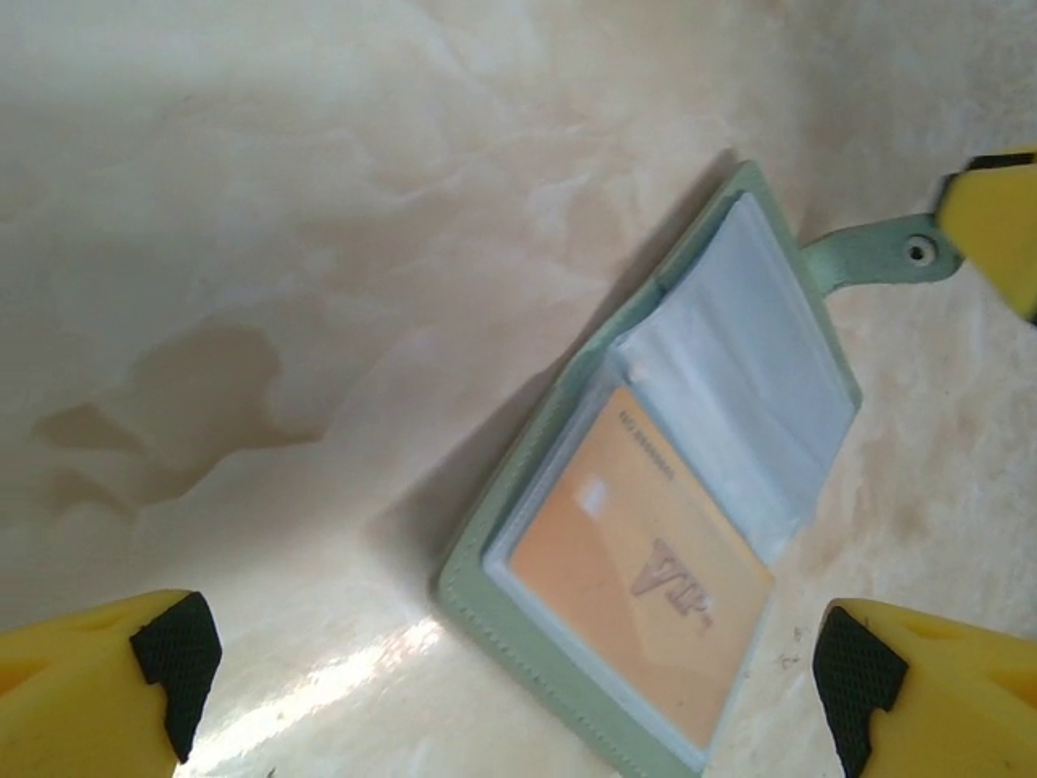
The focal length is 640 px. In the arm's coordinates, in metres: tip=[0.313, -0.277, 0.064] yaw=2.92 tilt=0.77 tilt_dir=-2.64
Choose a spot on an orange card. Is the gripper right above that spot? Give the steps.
Orange card: pixel (627, 551)
Where the gripper would land: (374, 561)
Gap right in the image: about 0.059 m
Gap up in the image: about -0.003 m
Image right, in the arm's axes = (cos(yaw), sin(yaw)) = (cos(2.92), sin(2.92)) = (-0.976, 0.220)
Image up, in the arm's axes = (-sin(yaw), cos(yaw)) = (-0.220, -0.976)
Move = gap right * image right + gap up * image up = 0.059 * (-0.976, 0.220) + (-0.003) * (-0.220, -0.976) = (-0.057, 0.016) m
Goal = tip + move = (0.313, -0.277) + (-0.057, 0.016) = (0.256, -0.261) m
Length of the move = sqrt((-0.057)^2 + 0.016^2) = 0.059 m
Lined up (within 0.02 m)? 0.059 >= 0.02, so no
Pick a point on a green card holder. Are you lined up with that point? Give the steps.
Green card holder: pixel (904, 250)
Where the gripper would land: (374, 561)
Gap right in the image: about 0.147 m
Gap up in the image: about 0.079 m
Image right, in the arm's axes = (cos(yaw), sin(yaw)) = (cos(2.92), sin(2.92)) = (-0.976, 0.220)
Image up, in the arm's axes = (-sin(yaw), cos(yaw)) = (-0.220, -0.976)
Move = gap right * image right + gap up * image up = 0.147 * (-0.976, 0.220) + 0.079 * (-0.220, -0.976) = (-0.161, -0.045) m
Goal = tip + move = (0.313, -0.277) + (-0.161, -0.045) = (0.152, -0.322) m
Length of the move = sqrt((-0.161)^2 + (-0.045)^2) = 0.167 m
Lined up (within 0.02 m)? 0.167 >= 0.02, so no
